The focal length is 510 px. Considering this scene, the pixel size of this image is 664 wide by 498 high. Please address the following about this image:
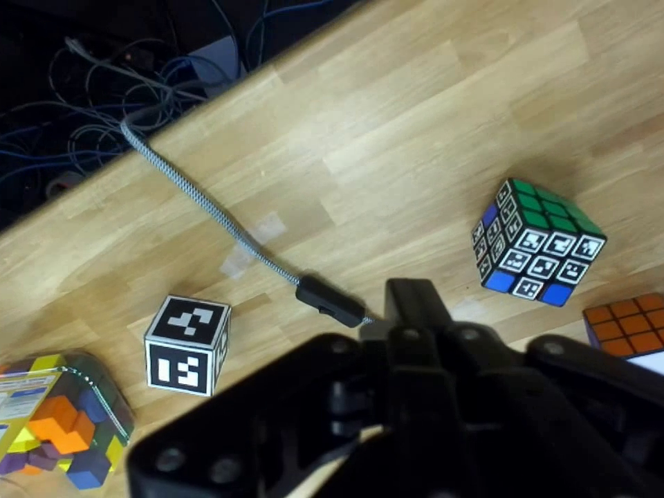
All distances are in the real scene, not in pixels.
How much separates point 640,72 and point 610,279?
156mm

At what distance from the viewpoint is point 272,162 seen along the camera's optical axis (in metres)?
0.364

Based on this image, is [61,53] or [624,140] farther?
[61,53]

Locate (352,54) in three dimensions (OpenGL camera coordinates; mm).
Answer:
(13, 123, -322)

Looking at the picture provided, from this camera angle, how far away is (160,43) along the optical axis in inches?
41.45

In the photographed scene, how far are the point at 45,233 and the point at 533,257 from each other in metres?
0.371

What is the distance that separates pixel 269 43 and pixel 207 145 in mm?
772

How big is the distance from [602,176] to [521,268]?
0.093m

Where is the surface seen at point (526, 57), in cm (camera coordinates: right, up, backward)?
(12.0, 11.8, -31.5)

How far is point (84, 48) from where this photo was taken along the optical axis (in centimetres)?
106.2

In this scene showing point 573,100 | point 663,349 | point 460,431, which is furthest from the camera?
point 663,349

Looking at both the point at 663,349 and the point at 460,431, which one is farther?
the point at 663,349

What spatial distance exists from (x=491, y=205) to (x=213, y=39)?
871 millimetres

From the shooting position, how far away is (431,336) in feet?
0.416

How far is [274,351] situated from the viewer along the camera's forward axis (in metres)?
0.460

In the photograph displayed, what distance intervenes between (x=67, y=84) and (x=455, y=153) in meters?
1.048

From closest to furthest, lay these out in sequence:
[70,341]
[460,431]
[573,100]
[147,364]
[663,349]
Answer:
[460,431], [573,100], [663,349], [147,364], [70,341]

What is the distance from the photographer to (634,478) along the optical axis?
0.243 feet

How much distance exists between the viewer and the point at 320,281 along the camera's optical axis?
1.358 ft

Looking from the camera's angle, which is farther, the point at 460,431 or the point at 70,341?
the point at 70,341

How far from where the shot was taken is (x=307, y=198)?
37.7 centimetres

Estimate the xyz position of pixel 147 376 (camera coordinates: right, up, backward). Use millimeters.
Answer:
(-150, -104, -409)

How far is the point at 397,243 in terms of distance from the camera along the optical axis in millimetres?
391
